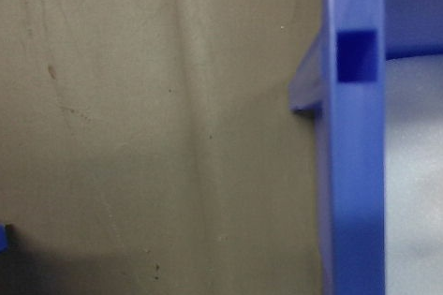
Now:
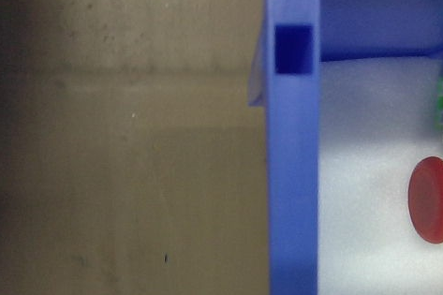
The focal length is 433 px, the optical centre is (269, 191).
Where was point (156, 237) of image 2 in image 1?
out of view
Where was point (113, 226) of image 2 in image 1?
out of view
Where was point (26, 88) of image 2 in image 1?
out of view
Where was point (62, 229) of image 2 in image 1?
out of view
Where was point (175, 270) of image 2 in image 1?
out of view
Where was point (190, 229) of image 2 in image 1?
out of view
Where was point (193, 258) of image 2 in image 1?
out of view
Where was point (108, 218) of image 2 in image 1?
out of view
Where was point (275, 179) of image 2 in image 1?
moved
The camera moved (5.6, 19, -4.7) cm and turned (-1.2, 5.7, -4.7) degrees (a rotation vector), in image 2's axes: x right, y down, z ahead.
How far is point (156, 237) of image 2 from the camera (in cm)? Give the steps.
Same point in image 1: out of view, so can't triangulate
Estimated depth: about 31.3 cm
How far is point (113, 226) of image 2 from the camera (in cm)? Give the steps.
Same point in image 1: out of view, so can't triangulate
Estimated depth: about 30.9 cm
